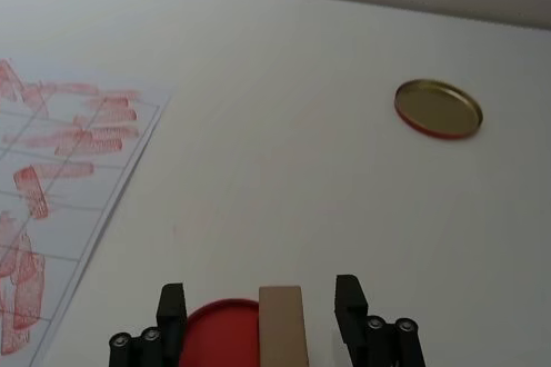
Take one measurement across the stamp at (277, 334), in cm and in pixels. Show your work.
Actual size ≈ 2.0 cm
Edges: (258, 335), (305, 334)
Size in pixels = sqrt((305 - 258)^2 + (335 - 334)^2) = 47 px
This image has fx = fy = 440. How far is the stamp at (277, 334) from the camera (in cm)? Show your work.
Depth = focal length * actual size / size in pixels = 440 * 2.0 / 47 = 18.7 cm
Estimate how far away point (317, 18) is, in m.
0.416
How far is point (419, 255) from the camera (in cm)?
25.5
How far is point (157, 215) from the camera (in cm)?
25.7
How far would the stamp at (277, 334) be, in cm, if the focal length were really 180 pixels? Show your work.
Depth = focal length * actual size / size in pixels = 180 * 2.0 / 47 = 7.7 cm
